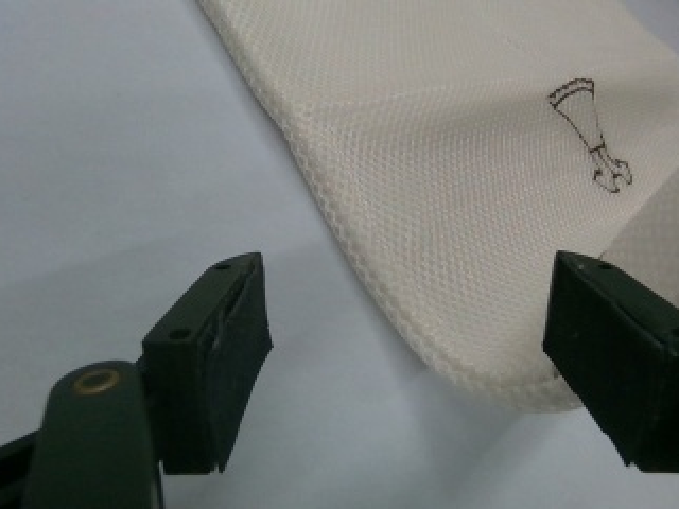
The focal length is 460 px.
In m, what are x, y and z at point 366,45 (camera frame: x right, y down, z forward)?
(0.013, -0.104, 0.229)

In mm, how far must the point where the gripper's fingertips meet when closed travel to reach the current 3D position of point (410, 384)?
66

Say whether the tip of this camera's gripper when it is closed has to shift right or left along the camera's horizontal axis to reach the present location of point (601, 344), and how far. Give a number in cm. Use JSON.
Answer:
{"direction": "right", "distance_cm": 3.2}

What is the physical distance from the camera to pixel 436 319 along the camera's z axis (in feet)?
0.58

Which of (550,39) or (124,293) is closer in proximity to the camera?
(124,293)

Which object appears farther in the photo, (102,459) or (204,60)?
(204,60)

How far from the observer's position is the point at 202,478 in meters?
0.13

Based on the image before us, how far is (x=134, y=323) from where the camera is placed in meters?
0.14

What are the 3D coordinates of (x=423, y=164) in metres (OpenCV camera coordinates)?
(0.039, -0.042, 0.211)

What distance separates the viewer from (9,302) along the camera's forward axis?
0.428 ft

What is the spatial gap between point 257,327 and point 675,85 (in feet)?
1.33

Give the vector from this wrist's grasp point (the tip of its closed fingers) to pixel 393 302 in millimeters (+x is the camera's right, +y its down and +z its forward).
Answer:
(5, 10, 59)

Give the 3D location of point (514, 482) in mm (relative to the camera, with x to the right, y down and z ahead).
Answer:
(63, 82, 162)

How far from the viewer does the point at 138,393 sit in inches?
2.55

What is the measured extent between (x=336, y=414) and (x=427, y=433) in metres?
0.03

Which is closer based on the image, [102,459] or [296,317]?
[102,459]

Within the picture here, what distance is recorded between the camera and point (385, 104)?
0.692 ft

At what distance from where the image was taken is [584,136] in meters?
0.27

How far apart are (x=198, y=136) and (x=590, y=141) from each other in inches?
9.06

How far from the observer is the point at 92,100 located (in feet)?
0.55

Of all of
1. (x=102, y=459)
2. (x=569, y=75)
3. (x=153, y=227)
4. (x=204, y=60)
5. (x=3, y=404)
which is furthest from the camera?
(x=569, y=75)

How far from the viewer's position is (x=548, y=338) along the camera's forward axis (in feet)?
0.34

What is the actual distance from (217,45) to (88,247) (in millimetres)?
108

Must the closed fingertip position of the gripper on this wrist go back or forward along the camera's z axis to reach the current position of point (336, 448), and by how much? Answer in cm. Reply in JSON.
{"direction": "forward", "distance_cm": 3.2}

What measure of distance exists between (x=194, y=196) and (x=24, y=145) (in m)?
0.05

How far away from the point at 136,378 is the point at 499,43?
0.29 meters

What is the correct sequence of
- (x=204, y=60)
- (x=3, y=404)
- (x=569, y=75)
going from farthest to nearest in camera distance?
(x=569, y=75)
(x=204, y=60)
(x=3, y=404)
